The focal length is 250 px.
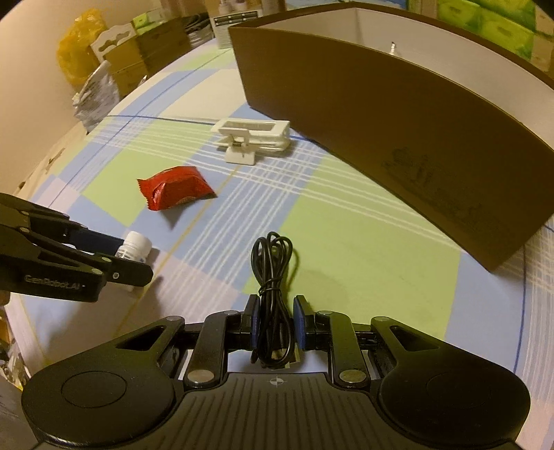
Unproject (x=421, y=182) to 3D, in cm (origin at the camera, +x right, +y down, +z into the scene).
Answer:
(11.0, -4.4, 17.2)

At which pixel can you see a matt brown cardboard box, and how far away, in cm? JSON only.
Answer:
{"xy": [398, 138], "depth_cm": 16.4}

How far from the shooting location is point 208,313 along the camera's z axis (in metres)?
0.177

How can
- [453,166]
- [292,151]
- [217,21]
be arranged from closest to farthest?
[453,166]
[292,151]
[217,21]

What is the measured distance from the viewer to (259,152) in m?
0.263

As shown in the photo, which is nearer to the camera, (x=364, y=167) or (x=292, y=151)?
(x=364, y=167)

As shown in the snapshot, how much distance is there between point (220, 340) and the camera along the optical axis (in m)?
0.074

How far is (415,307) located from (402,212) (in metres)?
0.082

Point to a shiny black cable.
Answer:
(272, 277)

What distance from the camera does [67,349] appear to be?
171 mm

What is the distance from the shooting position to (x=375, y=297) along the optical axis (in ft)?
0.545

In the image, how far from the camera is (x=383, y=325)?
8.2cm

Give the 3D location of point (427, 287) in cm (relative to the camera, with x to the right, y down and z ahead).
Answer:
(10.9, 3.4, 16.3)

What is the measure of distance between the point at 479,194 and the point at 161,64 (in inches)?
53.45

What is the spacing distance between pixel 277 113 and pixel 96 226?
24.8 cm

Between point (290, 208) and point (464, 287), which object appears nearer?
point (464, 287)

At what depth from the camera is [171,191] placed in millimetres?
218

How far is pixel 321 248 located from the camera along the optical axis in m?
0.194

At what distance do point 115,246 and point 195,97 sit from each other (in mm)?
301
